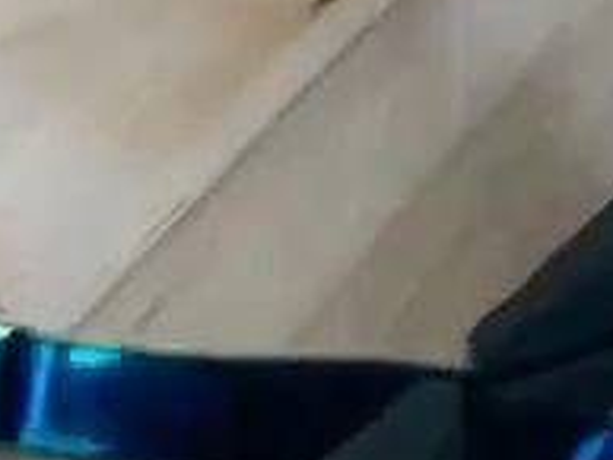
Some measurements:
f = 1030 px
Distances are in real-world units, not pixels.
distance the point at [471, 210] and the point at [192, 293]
about 1.8 inches

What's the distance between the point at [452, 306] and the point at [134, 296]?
about 1.8 inches

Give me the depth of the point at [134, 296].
about 4.6 inches

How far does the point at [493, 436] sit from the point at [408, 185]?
about 1.4 inches

